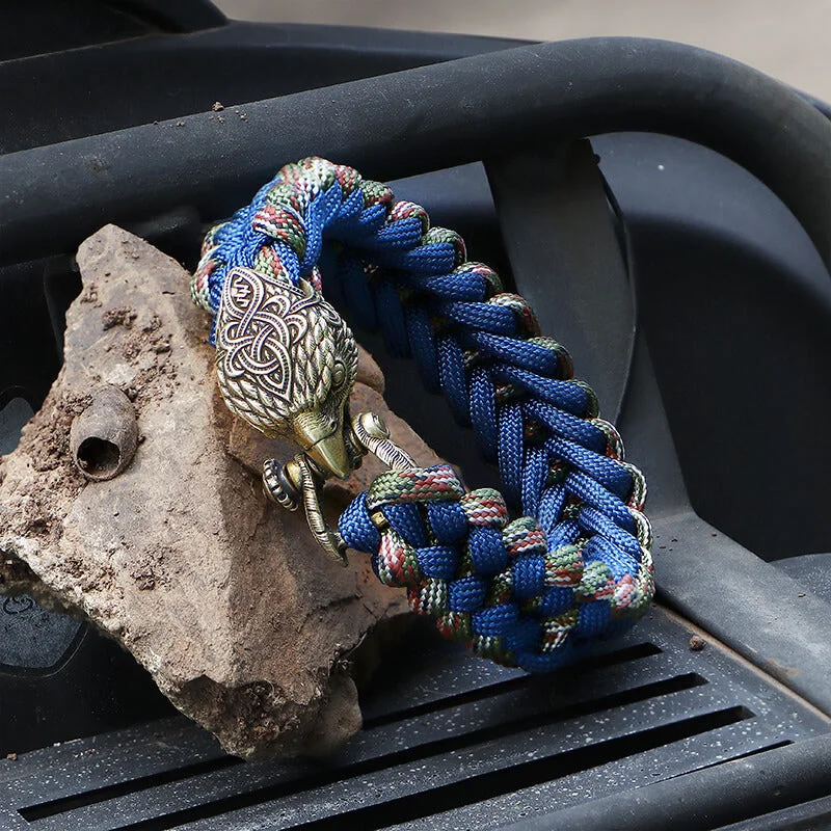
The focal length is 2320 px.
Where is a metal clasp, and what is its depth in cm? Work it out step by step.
Position in the image: (316, 474)
Edges: (290, 510), (386, 428)
Apparent size = sqrt((386 - 290)^2 + (510 - 428)^2) = 126 px
True size: about 2.0 cm
Distance = focal length * true size / apparent size = 2320 * 2.0 / 126 = 36.8 cm
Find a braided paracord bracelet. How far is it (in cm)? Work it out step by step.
Position in the image: (482, 386)
Edges: (253, 199), (615, 632)
Apparent size = sqrt((615 - 253)^2 + (632 - 199)^2) = 564 px
True size: about 9.1 cm
Distance = focal length * true size / apparent size = 2320 * 9.1 / 564 = 37.4 cm
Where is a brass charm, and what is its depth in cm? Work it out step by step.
Position in the image: (295, 390)
Edges: (249, 269), (345, 564)
Apparent size = sqrt((345 - 249)^2 + (564 - 269)^2) = 310 px
True size: about 4.7 cm
Distance = focal length * true size / apparent size = 2320 * 4.7 / 310 = 35.2 cm
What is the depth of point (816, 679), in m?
0.37
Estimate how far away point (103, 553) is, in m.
0.36
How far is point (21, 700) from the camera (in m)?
0.43
